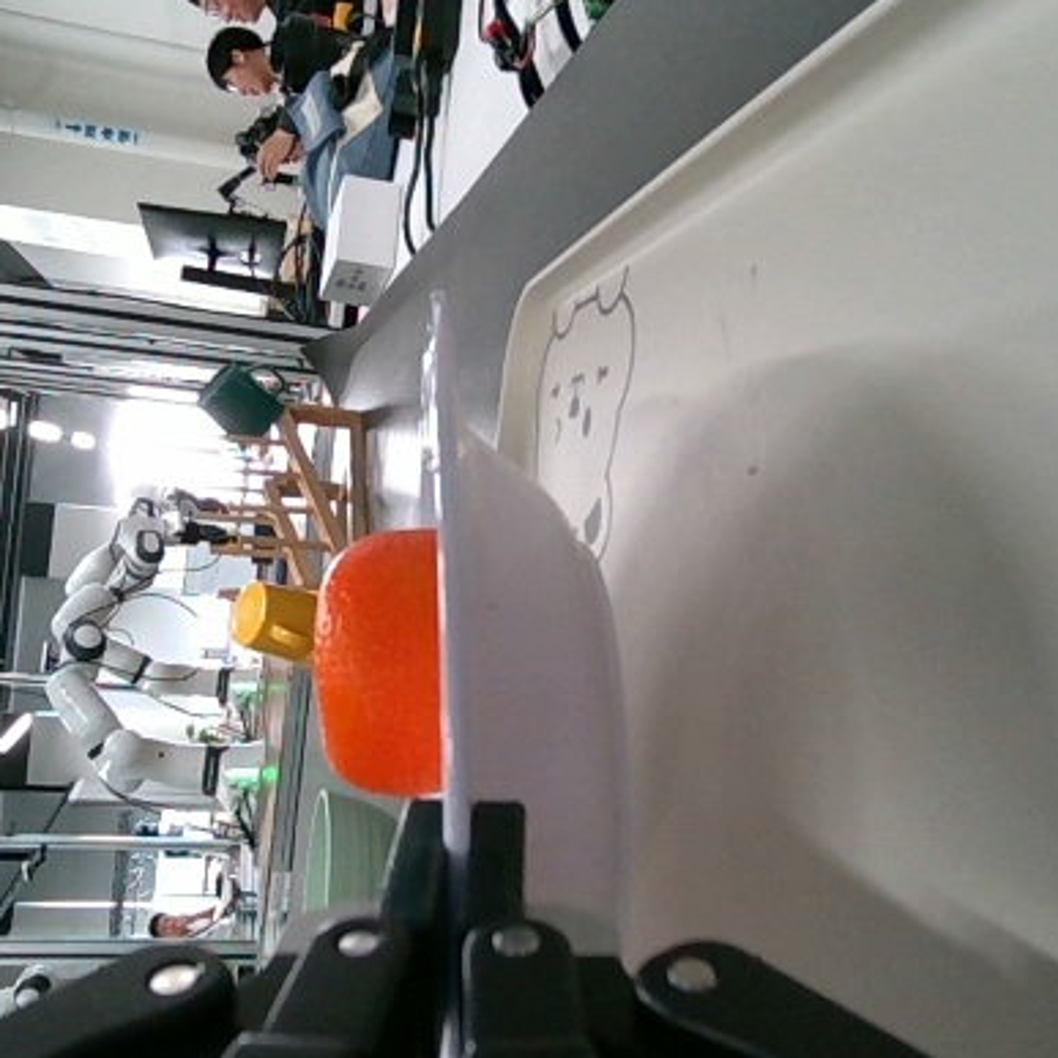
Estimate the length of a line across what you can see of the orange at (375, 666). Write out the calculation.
Actual size ≈ 5.5 cm
Edge pixels: (373, 535), (378, 792)
Size in pixels = sqrt((378 - 373)^2 + (792 - 535)^2) = 257 px
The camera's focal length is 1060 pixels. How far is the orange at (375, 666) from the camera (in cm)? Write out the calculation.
Distance = focal length * actual size / size in pixels = 1060 * 5.5 / 257 = 22.7 cm
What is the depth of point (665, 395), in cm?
29.5
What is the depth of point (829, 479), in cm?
20.5
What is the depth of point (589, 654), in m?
0.186
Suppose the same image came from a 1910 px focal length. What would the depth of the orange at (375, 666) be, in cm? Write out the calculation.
Distance = focal length * actual size / size in pixels = 1910 * 5.5 / 257 = 40.9 cm
